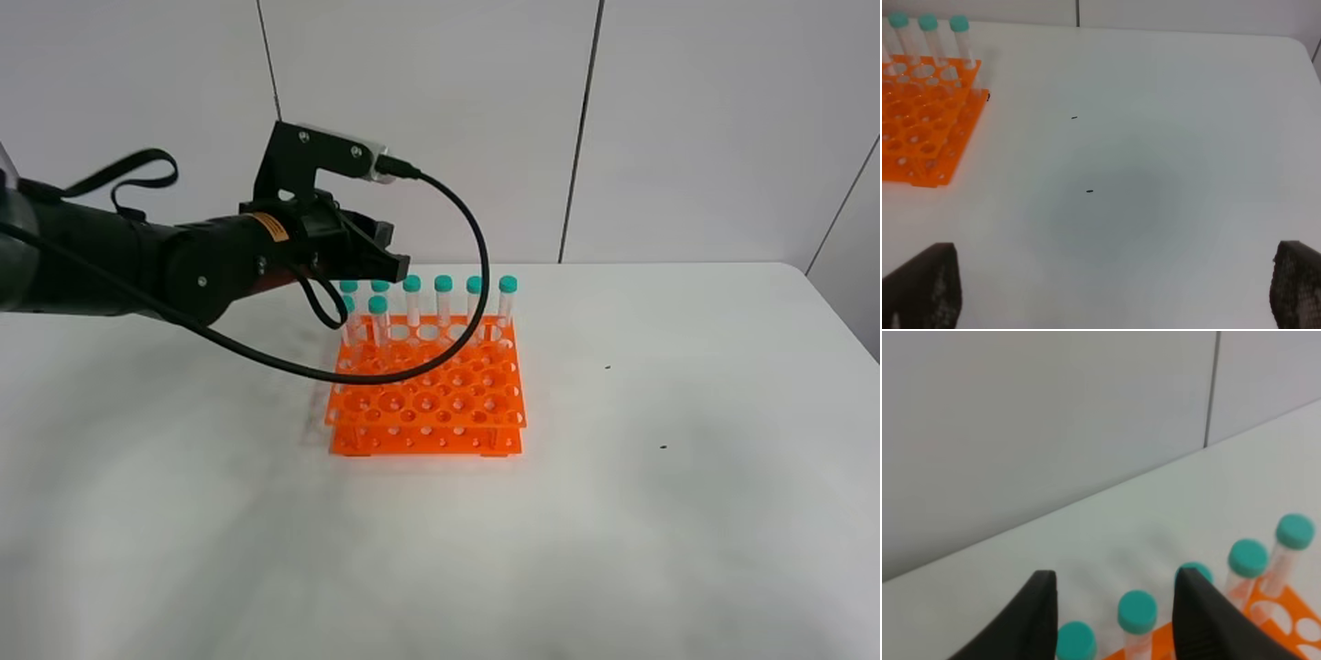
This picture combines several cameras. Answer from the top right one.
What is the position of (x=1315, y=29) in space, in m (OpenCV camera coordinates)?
(0.336, -0.215, 0.651)

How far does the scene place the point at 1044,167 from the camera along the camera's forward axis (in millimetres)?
486

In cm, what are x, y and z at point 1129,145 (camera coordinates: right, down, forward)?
(3.6, -2.6, 50.7)

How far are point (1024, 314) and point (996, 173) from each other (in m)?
0.173

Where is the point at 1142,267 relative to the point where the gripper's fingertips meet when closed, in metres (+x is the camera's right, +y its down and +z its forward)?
(0.036, 0.066, 0.282)

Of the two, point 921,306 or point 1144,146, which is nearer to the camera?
point 921,306

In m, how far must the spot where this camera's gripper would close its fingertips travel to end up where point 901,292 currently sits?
0.056

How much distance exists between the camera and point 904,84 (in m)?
0.486

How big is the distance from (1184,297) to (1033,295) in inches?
5.46

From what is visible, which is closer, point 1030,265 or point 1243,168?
point 1030,265

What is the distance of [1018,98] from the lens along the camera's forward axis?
56.8 centimetres

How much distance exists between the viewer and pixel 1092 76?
598 mm

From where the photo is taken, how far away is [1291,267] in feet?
0.359

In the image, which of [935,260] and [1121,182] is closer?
[935,260]

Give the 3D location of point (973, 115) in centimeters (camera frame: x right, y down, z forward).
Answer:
(-15.9, -6.5, 52.1)

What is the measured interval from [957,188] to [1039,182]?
9.2 centimetres

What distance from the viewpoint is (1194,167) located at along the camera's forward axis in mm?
484

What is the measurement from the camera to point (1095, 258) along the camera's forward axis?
40.8 centimetres

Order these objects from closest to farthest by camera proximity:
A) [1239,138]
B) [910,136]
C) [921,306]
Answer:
1. [921,306]
2. [910,136]
3. [1239,138]

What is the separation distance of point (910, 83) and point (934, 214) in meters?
0.160

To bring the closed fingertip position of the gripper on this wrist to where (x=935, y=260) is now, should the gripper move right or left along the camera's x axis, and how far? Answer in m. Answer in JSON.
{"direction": "left", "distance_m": 0.045}

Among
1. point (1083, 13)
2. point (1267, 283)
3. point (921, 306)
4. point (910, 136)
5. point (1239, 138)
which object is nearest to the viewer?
point (921, 306)

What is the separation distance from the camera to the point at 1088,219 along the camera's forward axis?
0.437m

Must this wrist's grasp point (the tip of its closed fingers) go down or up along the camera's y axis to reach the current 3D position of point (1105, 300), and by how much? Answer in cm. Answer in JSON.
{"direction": "down", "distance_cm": 9.1}

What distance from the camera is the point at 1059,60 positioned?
624 millimetres

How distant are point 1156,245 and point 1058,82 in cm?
28.8
